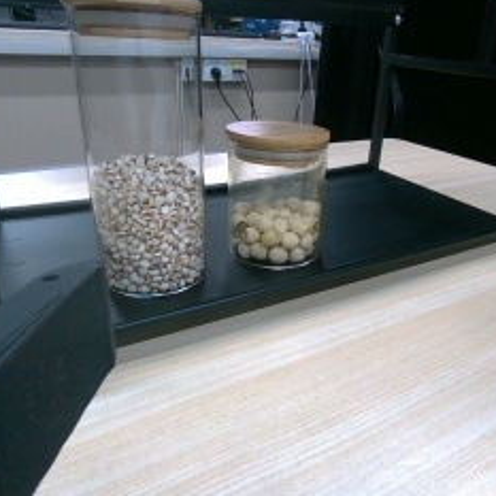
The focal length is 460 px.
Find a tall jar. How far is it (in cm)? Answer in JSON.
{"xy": [135, 26], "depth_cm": 22.8}
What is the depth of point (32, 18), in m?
1.685
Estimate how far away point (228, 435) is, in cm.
19.9
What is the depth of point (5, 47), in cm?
157.1
